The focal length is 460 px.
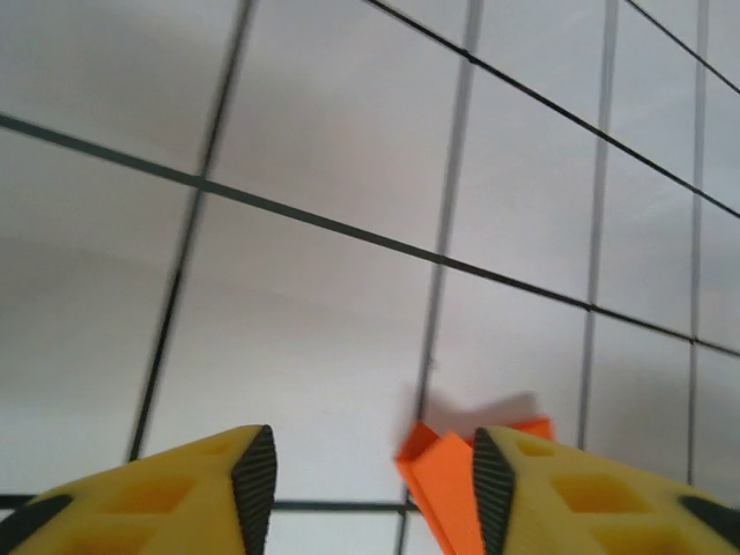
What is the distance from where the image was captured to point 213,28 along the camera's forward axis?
6.24 inches

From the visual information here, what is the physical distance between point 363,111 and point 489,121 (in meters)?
0.07

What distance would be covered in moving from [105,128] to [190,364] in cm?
7.8

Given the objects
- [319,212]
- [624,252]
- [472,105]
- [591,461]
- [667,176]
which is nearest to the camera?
[591,461]

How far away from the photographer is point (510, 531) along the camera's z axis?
75 mm

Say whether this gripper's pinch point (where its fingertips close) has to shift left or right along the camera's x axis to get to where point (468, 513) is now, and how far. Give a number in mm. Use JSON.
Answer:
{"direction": "right", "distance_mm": 40}

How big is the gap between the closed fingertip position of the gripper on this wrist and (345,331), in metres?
0.08

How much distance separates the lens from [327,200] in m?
0.17

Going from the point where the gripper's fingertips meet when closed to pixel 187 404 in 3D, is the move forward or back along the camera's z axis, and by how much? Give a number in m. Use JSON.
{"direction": "forward", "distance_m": 0.050}

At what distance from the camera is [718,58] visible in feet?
1.09

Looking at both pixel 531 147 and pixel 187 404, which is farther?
pixel 531 147

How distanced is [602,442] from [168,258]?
0.736 ft

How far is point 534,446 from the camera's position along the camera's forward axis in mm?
79

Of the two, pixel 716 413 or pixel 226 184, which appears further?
pixel 716 413

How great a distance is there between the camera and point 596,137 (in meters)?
0.26

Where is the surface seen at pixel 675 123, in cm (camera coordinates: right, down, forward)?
(20.2, -10.3, 29.7)

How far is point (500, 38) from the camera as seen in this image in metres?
0.23

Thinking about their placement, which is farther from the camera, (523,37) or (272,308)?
(523,37)

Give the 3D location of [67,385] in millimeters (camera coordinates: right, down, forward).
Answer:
(-85, 30, 129)

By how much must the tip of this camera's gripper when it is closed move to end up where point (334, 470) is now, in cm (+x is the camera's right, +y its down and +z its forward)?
(-1.3, 3.4, 7.1)

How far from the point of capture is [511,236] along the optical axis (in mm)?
217

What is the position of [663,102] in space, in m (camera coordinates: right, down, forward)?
(0.191, -0.115, 0.292)

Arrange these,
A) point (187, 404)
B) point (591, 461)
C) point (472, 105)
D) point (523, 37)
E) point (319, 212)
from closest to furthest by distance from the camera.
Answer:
point (591, 461) → point (187, 404) → point (319, 212) → point (472, 105) → point (523, 37)

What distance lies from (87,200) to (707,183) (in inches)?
14.28

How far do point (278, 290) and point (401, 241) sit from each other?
56 millimetres

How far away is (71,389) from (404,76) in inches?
6.65

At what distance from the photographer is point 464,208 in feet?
0.67
